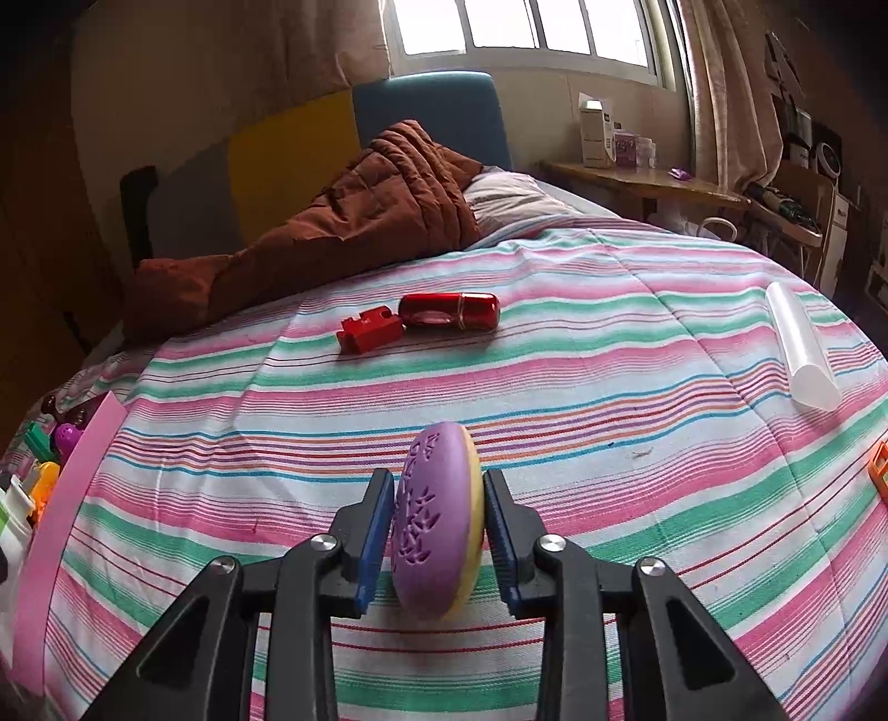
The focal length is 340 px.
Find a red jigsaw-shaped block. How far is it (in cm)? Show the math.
Pixel: (369, 333)
Opposite edges: (339, 343), (400, 318)
Size in pixels = √((400 − 339)² + (343 − 318)²) = 66 px
True size ≈ 4.8 cm
Depth = focal length × true size / size in pixels = 340 × 4.8 / 66 = 24.7 cm
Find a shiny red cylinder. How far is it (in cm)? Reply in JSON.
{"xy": [450, 312], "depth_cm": 23.0}
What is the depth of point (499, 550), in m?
0.084
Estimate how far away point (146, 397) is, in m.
0.239
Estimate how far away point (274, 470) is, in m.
0.166
